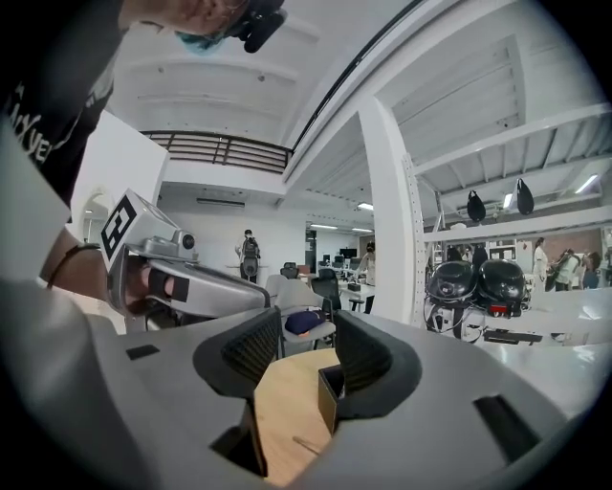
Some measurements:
what is distance of the point at <293, 316> to the camera
Use m. Reply in plain English.
Its depth is about 1.10 m.
What depth does the camera see the point at <289, 256> at? Use m. Reply in plain English.
I'd say 4.40 m.
Checking: how far is the point at <221, 175> from my camera right now? Use m. Reply in plain English.
The depth is 2.64 m.
